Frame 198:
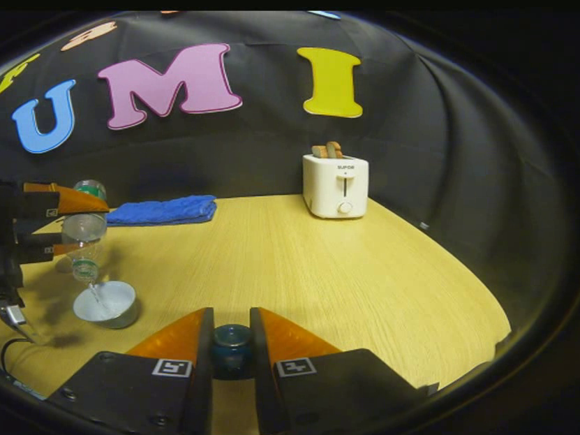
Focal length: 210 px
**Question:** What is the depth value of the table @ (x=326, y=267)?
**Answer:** 30.6 cm

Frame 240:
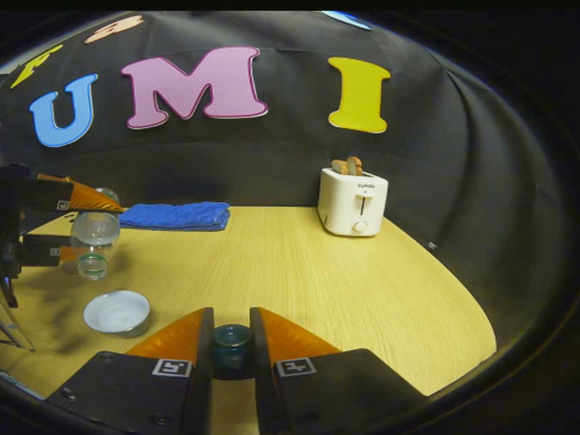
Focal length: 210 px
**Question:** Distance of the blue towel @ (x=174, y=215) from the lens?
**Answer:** 50.5 cm

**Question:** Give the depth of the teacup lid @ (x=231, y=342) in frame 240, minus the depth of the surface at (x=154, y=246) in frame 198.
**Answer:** -24.4 cm

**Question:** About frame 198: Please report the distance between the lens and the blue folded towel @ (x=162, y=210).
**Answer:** 49.1 cm

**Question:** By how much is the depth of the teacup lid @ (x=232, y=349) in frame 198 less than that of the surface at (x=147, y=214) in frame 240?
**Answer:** 40.0 cm

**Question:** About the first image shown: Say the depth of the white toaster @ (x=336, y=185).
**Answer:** 45.0 cm

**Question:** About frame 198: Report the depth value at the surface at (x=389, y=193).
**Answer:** 71.2 cm

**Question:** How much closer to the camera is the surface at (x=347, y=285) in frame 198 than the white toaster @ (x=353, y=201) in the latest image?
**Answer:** 17.9 cm

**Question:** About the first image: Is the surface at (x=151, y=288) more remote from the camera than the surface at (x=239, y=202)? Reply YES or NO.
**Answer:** NO

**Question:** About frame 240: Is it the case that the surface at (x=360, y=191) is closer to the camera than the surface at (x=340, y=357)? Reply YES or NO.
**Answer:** NO

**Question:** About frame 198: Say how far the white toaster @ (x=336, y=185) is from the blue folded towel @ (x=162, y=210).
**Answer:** 44.2 cm

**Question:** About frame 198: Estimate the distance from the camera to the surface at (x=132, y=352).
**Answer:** 5.4 cm

